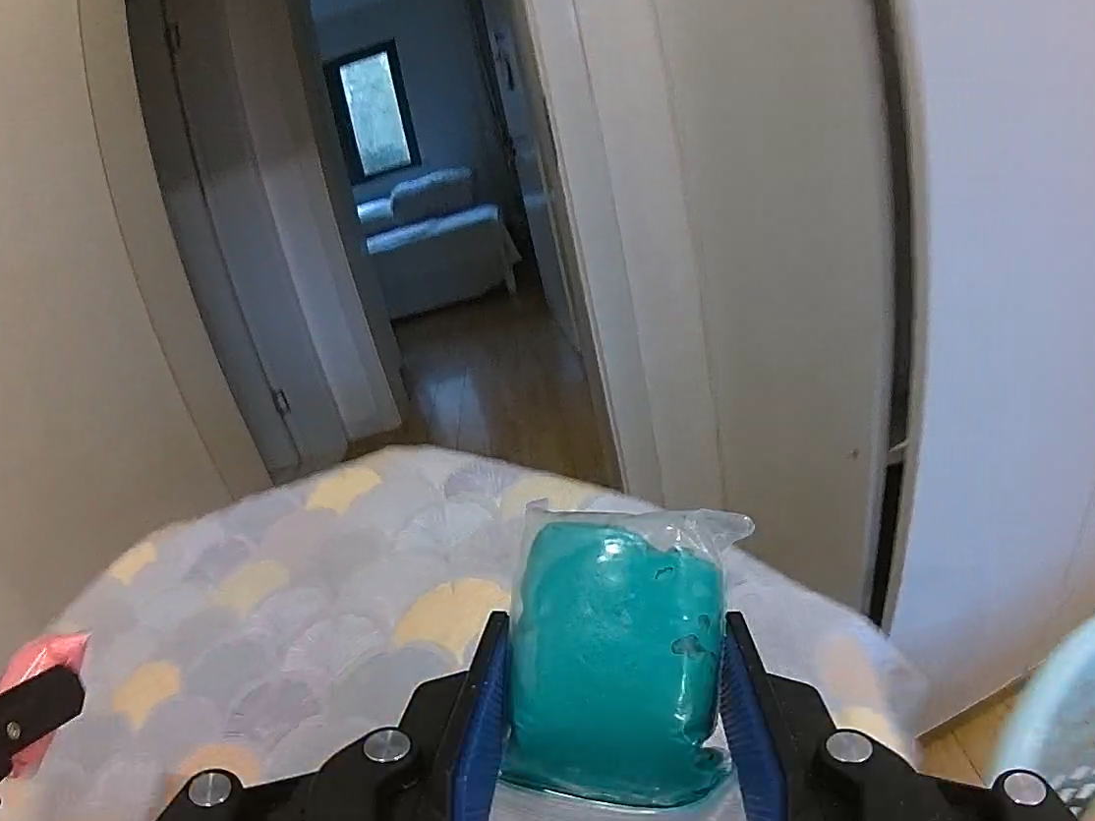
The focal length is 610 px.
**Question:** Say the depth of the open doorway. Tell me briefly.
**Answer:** Around 328.6 centimeters.

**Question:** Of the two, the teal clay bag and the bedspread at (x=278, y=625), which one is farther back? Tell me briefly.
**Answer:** Probably the bedspread.

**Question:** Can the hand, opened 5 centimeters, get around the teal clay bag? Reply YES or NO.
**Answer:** YES

